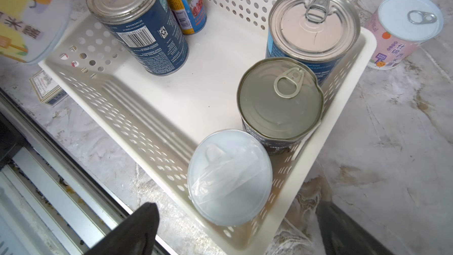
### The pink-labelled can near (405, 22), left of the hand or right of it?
right

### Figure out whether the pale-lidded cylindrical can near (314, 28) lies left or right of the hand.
right

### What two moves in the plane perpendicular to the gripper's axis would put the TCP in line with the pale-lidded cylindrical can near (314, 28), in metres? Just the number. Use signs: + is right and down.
(0.072, -0.083)

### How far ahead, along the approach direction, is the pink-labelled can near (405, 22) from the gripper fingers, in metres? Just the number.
0.185

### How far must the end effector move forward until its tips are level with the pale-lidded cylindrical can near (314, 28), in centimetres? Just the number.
12.3

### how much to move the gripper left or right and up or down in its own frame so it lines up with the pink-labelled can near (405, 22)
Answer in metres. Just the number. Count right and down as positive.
(0.213, -0.088)

